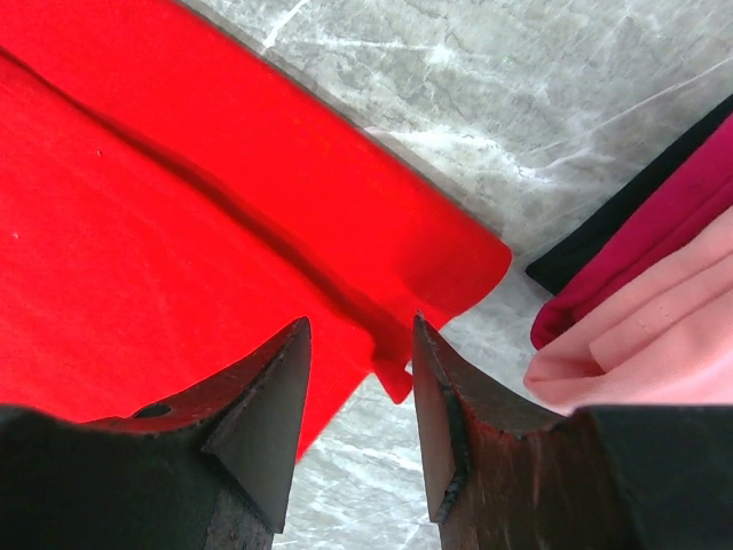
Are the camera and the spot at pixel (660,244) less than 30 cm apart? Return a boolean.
true
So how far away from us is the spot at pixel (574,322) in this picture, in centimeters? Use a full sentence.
The spot at pixel (574,322) appears at a camera distance of 16.7 cm.
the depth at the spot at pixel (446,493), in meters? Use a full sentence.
The spot at pixel (446,493) has a depth from the camera of 0.077 m.
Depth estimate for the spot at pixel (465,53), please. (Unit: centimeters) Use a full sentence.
Seen from the camera, the spot at pixel (465,53) lies at a depth of 14.8 cm.
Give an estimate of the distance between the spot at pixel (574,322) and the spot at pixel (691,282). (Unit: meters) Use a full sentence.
The spot at pixel (691,282) lies at a distance from the spot at pixel (574,322) of about 0.049 m.
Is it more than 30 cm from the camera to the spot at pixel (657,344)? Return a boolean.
false
